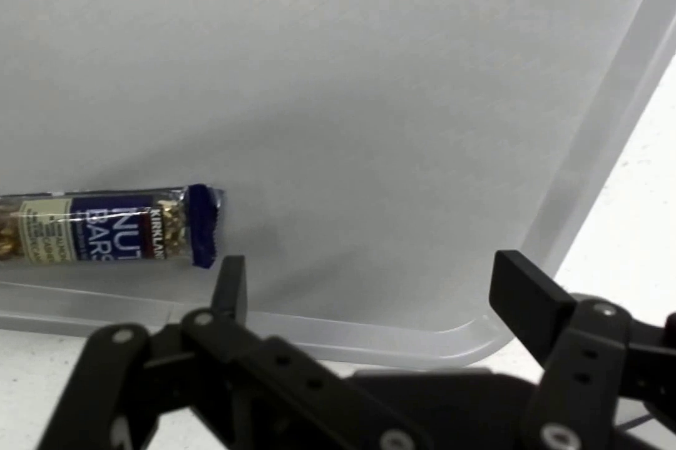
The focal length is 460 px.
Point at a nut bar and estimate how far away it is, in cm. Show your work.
Position in the image: (51, 232)
Endpoints: (54, 193), (57, 263)
Span in pixels = √((57 - 54)² + (263 - 193)²) = 70 px
Actual span ≈ 3.6 cm
Distance from the camera = focal length × actual span / span in pixels = 460 × 3.6 / 70 = 23.7 cm
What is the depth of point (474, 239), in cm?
28.5
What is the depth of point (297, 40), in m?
0.22
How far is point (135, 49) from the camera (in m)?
0.21
